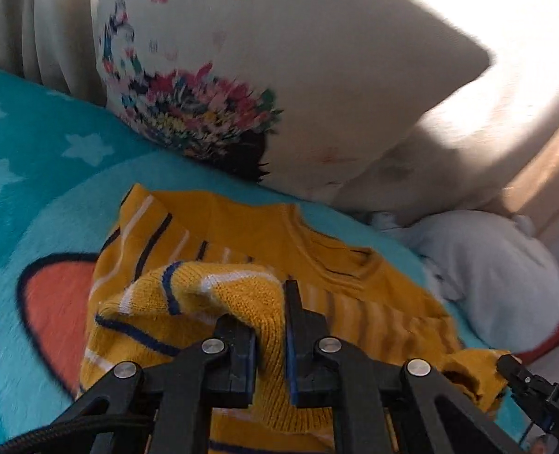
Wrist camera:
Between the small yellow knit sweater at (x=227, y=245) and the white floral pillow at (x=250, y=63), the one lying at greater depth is the small yellow knit sweater.
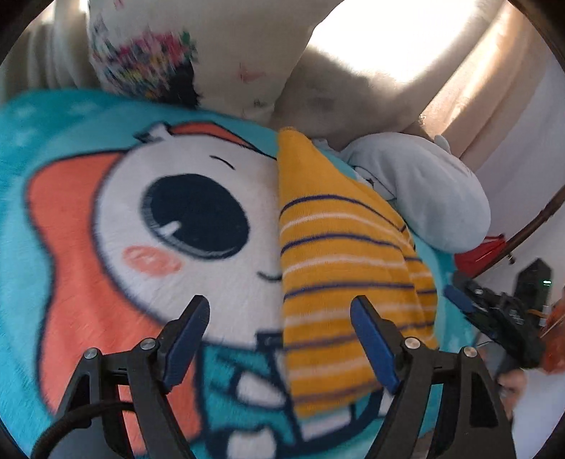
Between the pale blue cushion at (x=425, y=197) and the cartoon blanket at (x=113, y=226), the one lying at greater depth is the pale blue cushion.
